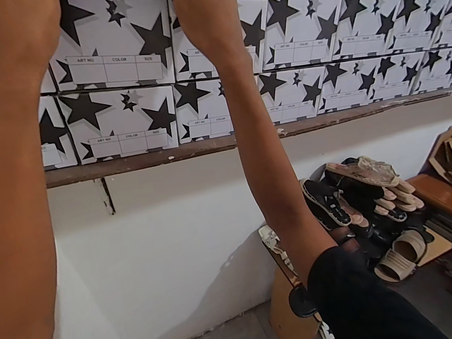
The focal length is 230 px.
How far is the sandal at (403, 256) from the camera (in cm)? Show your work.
Opposite edges: (420, 232), (384, 280)
True size ≈ 24.0 cm
Size in pixels = √((420 − 384)² + (280 − 232)²) = 60 px
Depth = focal length × true size / size in pixels = 230 × 24.0 / 60 = 92.0 cm
